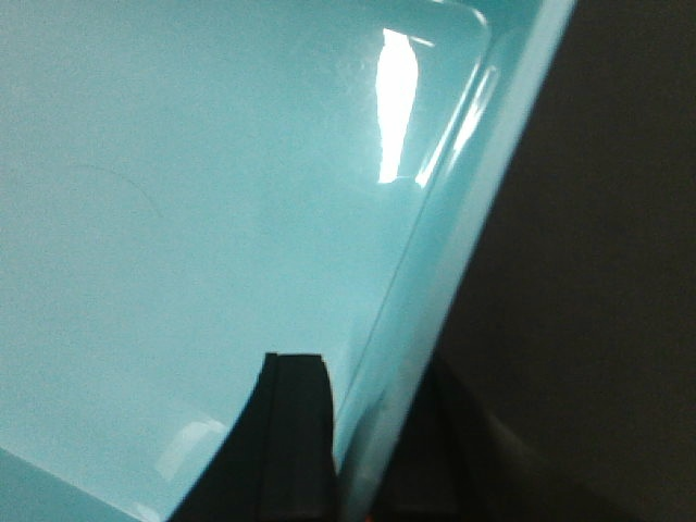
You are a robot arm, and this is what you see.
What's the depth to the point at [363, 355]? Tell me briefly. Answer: Approximately 17.6 centimetres.
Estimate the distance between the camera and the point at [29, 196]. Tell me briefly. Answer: The depth is 19.7 centimetres.
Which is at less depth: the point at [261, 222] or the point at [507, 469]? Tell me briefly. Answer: The point at [507, 469] is nearer.
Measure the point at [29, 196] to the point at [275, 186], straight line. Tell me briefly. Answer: Straight line: 9.2 centimetres.
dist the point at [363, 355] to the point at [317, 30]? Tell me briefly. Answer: ~10.6 centimetres
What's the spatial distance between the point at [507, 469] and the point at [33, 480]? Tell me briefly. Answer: I'd say 18.9 centimetres.
